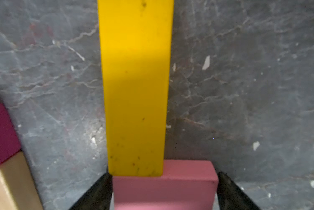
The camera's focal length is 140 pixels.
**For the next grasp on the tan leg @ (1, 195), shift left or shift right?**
left

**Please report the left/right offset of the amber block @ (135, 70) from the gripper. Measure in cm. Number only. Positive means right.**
-1.5

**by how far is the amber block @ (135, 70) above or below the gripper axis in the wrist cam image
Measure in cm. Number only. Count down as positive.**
-7.0

